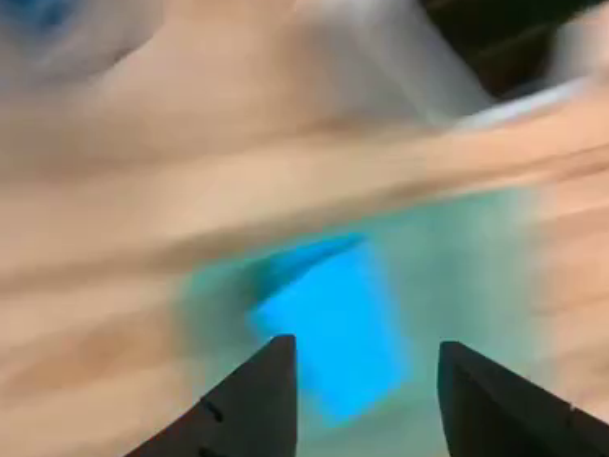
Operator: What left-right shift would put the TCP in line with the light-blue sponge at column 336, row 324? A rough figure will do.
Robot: 5 mm left
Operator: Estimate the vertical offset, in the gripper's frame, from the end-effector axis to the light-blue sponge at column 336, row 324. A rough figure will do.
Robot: 99 mm down
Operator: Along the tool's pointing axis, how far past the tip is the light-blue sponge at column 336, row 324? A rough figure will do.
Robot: Approximately 222 mm
